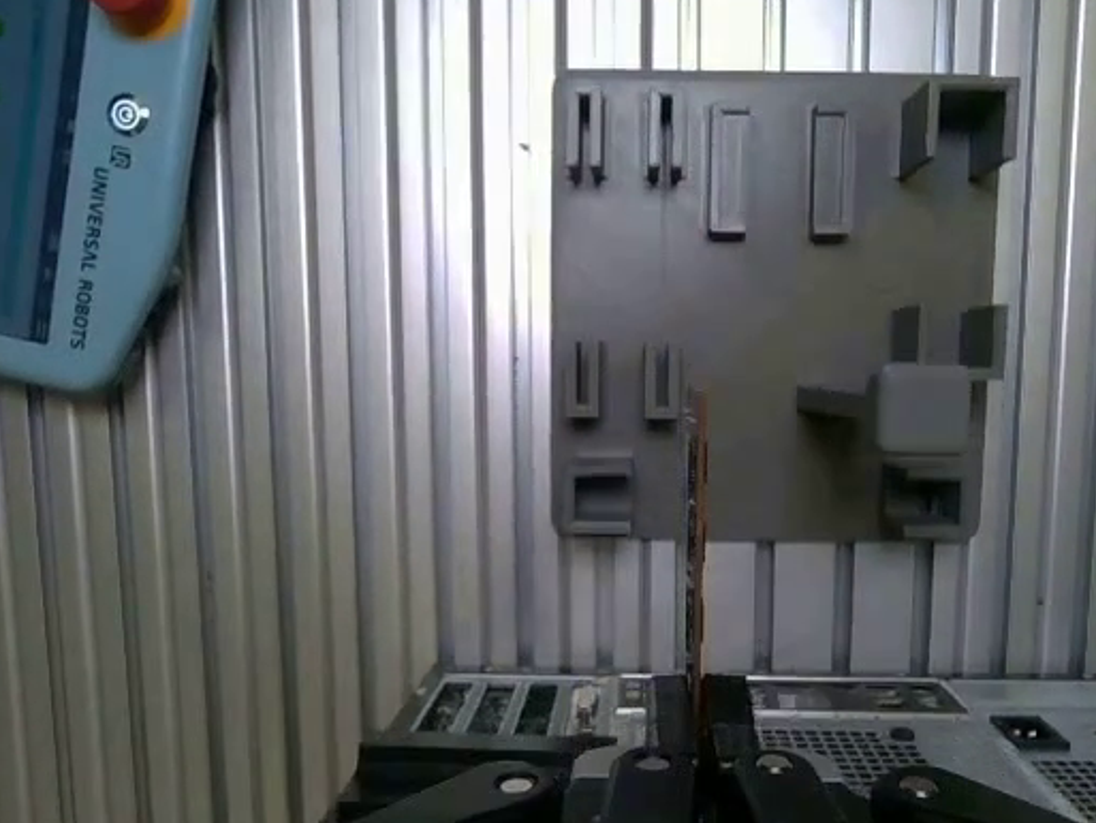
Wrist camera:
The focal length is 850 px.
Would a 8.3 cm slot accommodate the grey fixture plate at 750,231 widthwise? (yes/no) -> No.
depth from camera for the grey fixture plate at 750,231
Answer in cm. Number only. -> 39.0
